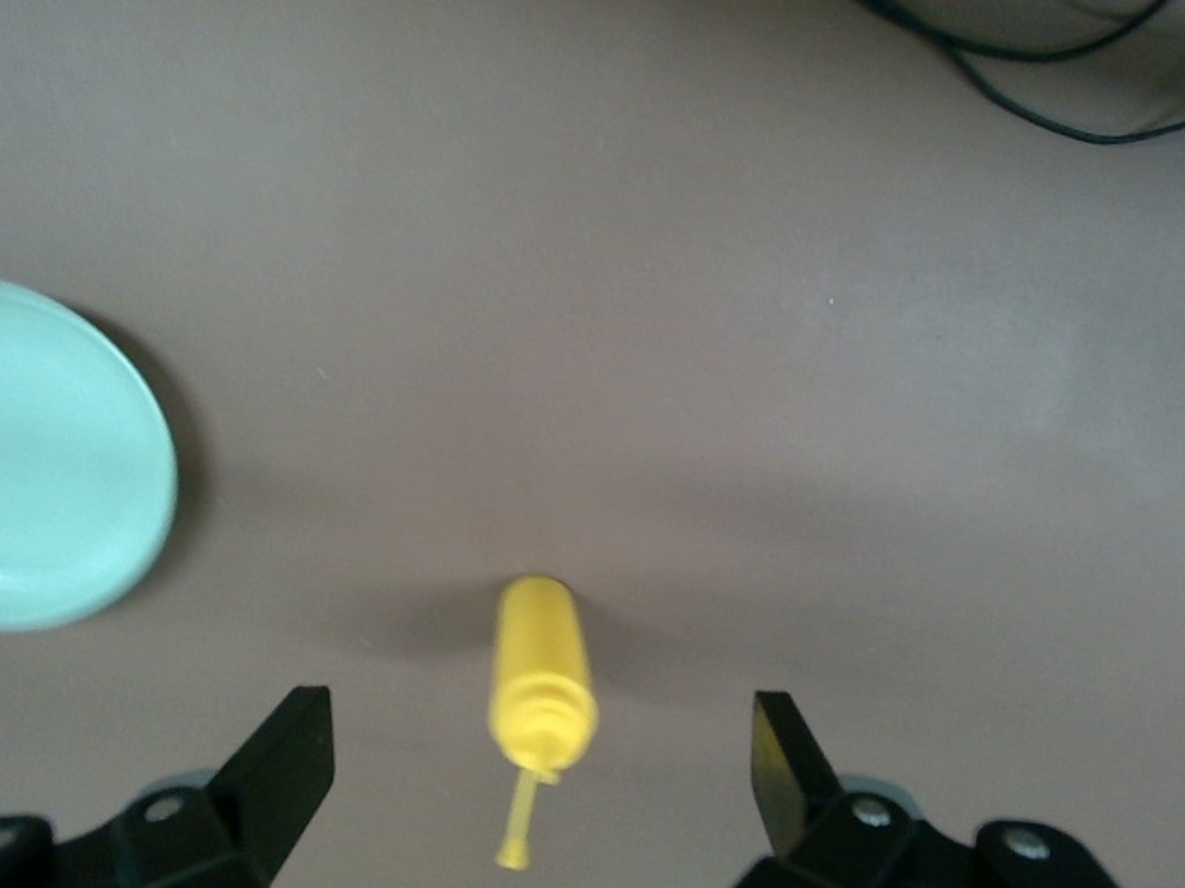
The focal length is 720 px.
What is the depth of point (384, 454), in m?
0.441
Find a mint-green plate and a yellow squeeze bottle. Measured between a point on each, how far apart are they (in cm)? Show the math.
Mint-green plate: at (87, 461), depth ≈ 42.4 cm
Yellow squeeze bottle: at (541, 703), depth ≈ 32.5 cm
Offset in the image plane ≈ 29.9 cm
Depth offset = 42.4 − 32.5 = 9.9 cm
Total distance = √(offset in the image plane² + depth offset²) = √(29.9² + 9.9²) = 31.5 cm
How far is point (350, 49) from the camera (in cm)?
39.5
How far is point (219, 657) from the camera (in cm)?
45.9
